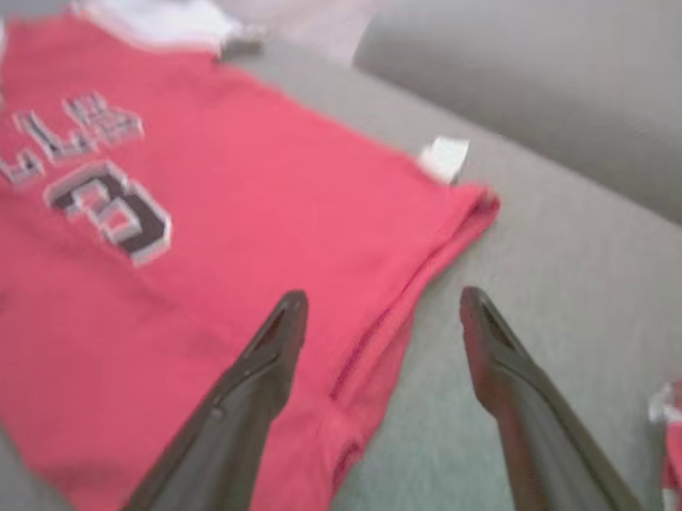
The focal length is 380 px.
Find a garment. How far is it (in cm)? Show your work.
Location: (229, 217)
Edge pixels: (11, 434), (252, 77)
Apparent size = √((252 - 11)² + (434 - 77)²) = 431 px
Physical size ≈ 24.7 cm
Distance = focal length · physical size / apparent size = 380 · 24.7 / 431 = 21.8 cm
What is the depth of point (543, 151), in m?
0.437
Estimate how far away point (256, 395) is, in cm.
7.6
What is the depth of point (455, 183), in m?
0.253
